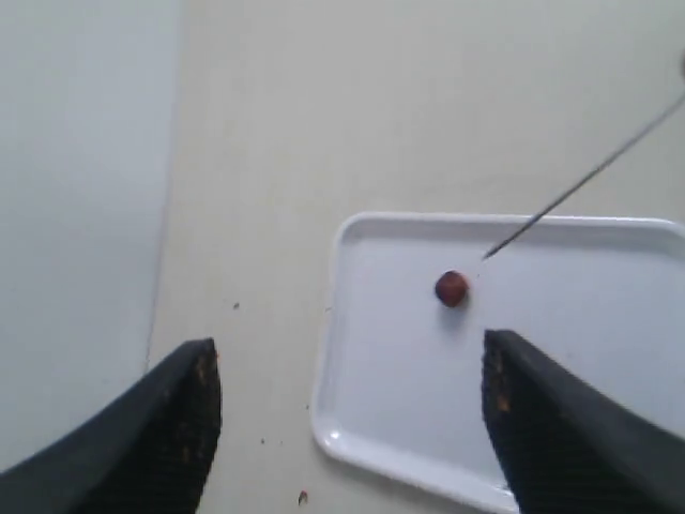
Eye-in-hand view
- delta to the thin metal skewer at [679, 102] (gripper frame) (cm; use signs: + is left and up and forward): (-21.8, 3.0, 25.2)
- the tray at [591, 288] left-right relation to gripper: right
- the tray at [591, 288] distance from lens (cm): 34.8
